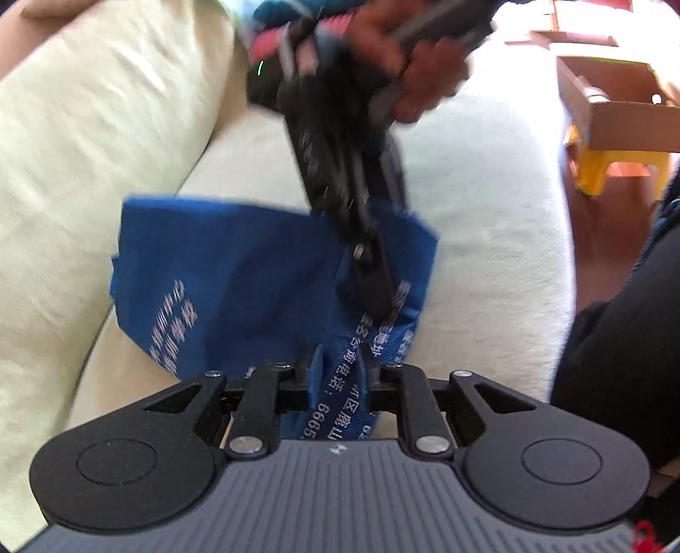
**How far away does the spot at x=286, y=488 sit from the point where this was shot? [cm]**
Depth: 5.0 centimeters.

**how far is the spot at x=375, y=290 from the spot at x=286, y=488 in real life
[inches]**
I'd say 4.8 inches.

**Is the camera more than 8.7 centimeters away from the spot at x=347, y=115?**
Yes.

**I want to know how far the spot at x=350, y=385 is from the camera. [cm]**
Roughly 15.7 centimeters from the viewpoint.

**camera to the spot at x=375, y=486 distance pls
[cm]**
It's about 5.0 centimeters away.

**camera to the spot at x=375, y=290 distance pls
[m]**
About 0.162 meters from the camera.

